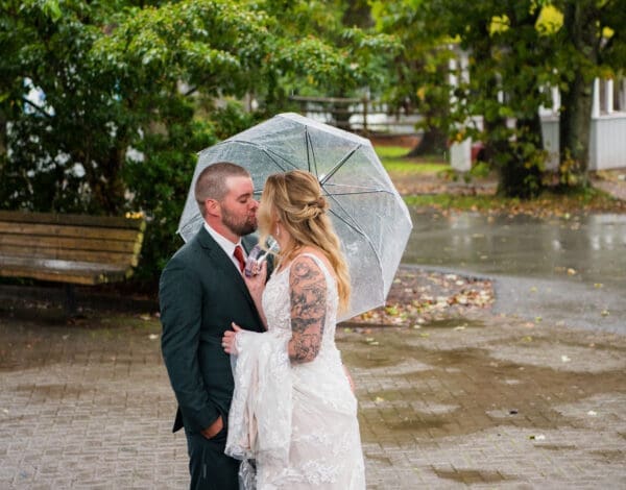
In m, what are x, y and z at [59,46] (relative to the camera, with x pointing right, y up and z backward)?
(-2.56, 2.01, -11.57)

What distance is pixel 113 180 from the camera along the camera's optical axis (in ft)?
43.1

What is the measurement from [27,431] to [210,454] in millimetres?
3677

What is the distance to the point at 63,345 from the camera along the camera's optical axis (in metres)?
10.4

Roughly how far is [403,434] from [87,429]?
6.97 feet

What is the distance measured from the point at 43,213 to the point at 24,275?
4.83ft

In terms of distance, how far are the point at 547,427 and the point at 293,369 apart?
12.4 feet

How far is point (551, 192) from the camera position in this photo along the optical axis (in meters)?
24.0

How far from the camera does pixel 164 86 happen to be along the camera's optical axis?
12.0m

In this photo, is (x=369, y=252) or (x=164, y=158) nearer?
(x=369, y=252)

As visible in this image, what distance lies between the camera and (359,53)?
12.3m

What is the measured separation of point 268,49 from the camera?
37.3 feet

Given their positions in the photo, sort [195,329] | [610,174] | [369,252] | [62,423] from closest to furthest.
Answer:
1. [195,329]
2. [369,252]
3. [62,423]
4. [610,174]

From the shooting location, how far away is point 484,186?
2827 centimetres

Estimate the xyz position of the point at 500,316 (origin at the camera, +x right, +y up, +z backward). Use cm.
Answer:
(194, -74, -1185)

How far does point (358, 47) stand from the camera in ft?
40.9

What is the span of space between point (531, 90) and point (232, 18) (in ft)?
40.5

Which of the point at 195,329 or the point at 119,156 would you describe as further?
the point at 119,156

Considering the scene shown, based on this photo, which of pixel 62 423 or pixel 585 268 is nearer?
pixel 62 423

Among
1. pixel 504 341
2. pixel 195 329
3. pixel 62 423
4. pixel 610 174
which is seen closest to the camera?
pixel 195 329

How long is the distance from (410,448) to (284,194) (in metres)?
3.42

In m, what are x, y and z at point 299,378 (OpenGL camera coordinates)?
(-0.05, -0.50, -4.27)

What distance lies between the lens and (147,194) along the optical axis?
39.4 ft
